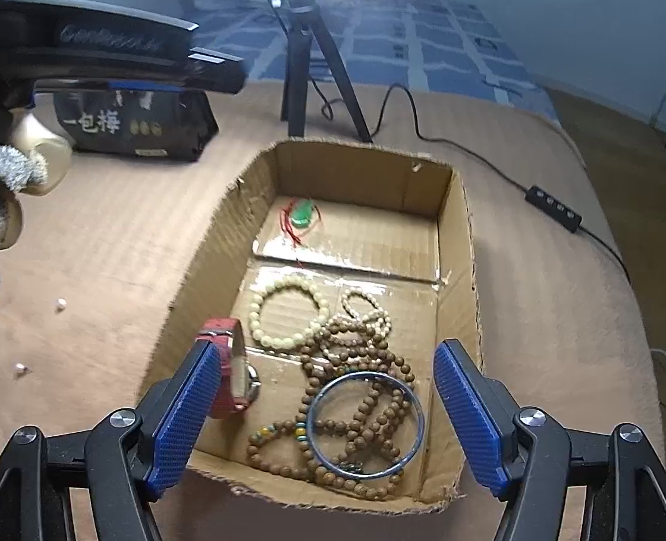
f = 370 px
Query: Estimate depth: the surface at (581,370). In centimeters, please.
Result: About 24.2 cm
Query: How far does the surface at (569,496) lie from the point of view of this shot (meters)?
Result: About 0.184 m
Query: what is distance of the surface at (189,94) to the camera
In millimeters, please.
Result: About 338 mm
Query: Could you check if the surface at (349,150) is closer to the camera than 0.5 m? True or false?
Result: True
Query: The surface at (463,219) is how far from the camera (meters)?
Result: About 0.257 m
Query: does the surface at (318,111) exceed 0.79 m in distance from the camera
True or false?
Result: False
